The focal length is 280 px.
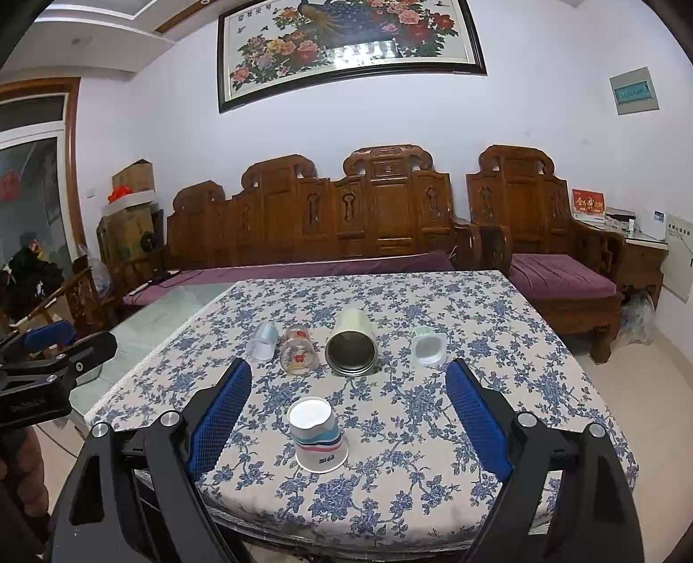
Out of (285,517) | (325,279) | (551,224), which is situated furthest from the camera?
(551,224)

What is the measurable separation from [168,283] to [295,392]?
1.585 m

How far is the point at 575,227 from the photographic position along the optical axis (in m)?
1.203

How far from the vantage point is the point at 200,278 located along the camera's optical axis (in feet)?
5.254

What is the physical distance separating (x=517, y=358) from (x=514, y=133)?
1.522 m

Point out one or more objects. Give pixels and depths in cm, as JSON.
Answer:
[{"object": "cup", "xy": [318, 433], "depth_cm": 26.6}]

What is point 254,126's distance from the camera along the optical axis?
158.9 centimetres

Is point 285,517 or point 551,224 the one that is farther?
point 551,224

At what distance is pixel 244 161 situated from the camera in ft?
5.530

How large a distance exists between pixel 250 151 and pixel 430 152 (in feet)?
3.837

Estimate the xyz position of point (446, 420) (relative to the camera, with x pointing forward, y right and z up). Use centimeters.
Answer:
(34.3, 14.5, -20.0)

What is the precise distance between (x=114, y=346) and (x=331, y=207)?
1561mm

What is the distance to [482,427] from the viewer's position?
0.077 metres

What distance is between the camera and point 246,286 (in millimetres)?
999

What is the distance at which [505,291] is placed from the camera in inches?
28.08

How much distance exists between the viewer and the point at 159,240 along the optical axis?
1955 mm

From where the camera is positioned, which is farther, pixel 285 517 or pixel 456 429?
pixel 456 429

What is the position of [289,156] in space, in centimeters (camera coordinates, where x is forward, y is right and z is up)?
(160.5, -36.3, 80.1)
